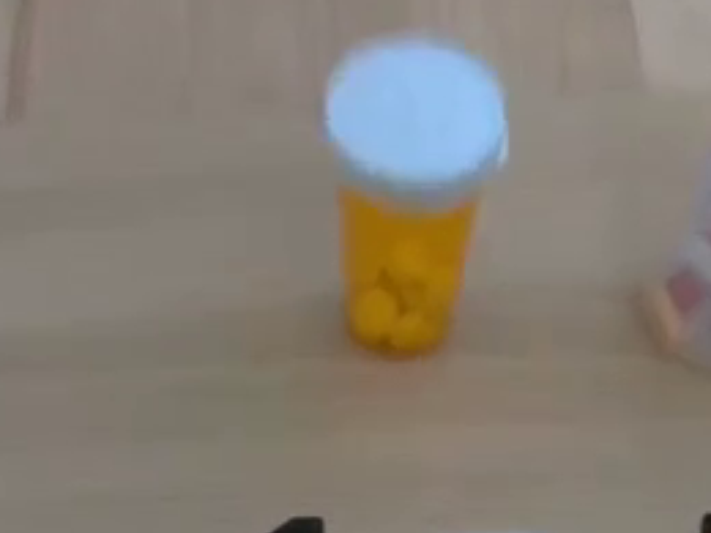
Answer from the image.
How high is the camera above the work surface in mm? roughly 162mm
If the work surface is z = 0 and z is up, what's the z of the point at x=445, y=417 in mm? roughly 0mm
